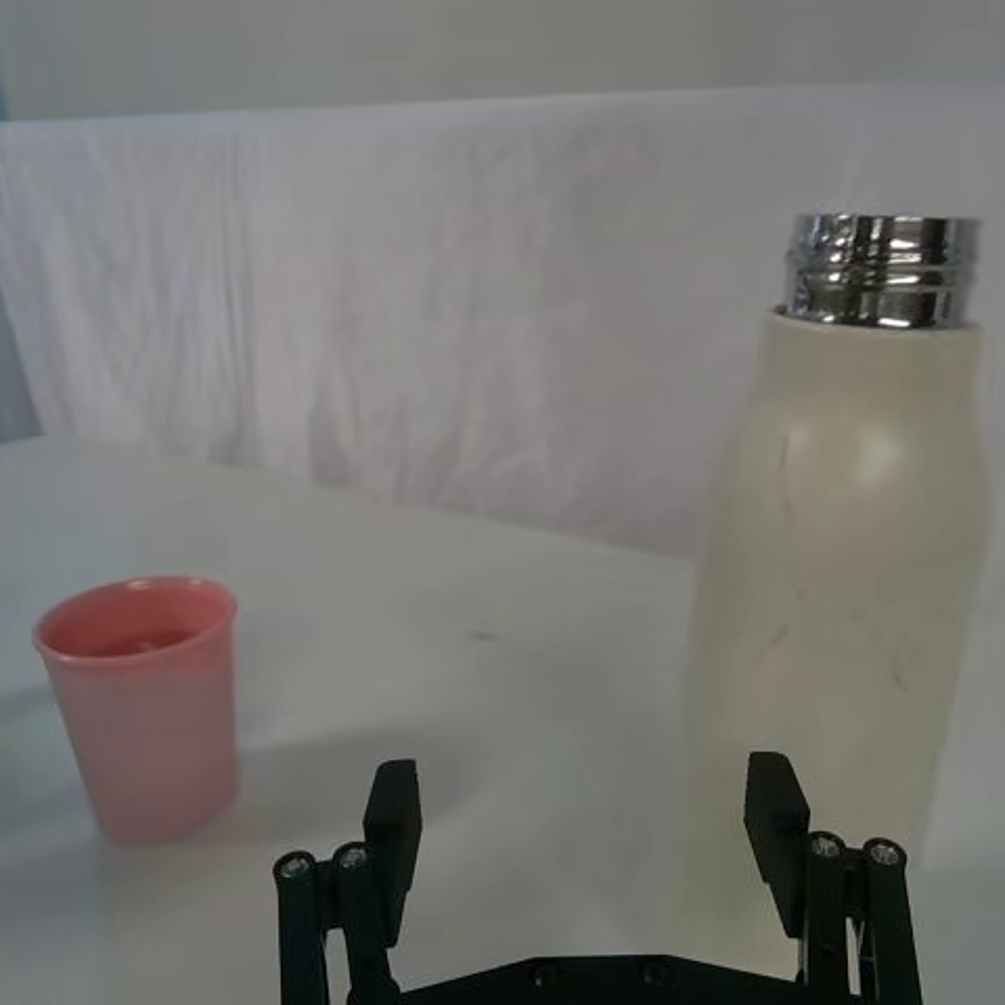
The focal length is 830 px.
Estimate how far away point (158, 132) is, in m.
0.747
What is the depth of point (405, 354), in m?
0.696
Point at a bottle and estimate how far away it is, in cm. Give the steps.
Pixel: (840, 570)
Opposite edges: (703, 566), (971, 615)
Size in the image = √((971 - 703)² + (615 - 566)²) = 272 px
Physical size ≈ 6.2 cm
Distance from the camera = focal length · physical size / size in the image = 830 · 6.2 / 272 = 18.9 cm
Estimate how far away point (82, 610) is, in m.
0.306
